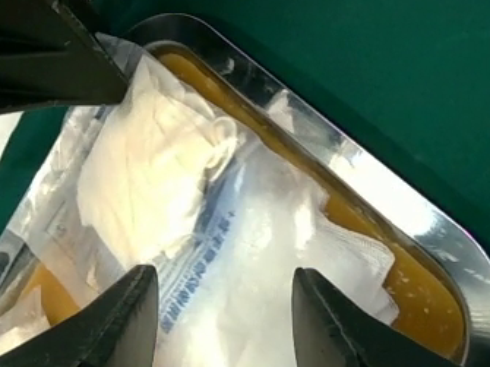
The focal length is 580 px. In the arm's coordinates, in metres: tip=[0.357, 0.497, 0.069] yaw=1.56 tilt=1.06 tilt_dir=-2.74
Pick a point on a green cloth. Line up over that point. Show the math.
Green cloth: pixel (483, 9)
Where the gripper would land: (281, 264)
Offset right in the picture ≈ 0.056 m
Offset up in the picture ≈ 0.075 m
Picture right, in the arm's axes = (cos(yaw), sin(yaw)) = (cos(1.56), sin(1.56)) = (0.011, 1.000)
Picture up, in the arm's axes = (-sin(yaw), cos(yaw)) = (-1.000, 0.011)
Move = offset right × picture right + offset up × picture up = 0.056 × (0.011, 1.000) + 0.075 × (-1.000, 0.011) = (-0.074, 0.057) m
Goal = tip + move = (0.357, 0.497) + (-0.074, 0.057) = (0.283, 0.554) m
Distance to move = √((-0.074)² + 0.057²) = 0.093 m
Lined up already (within 0.02 m)? 0.093 ≥ 0.02, so no
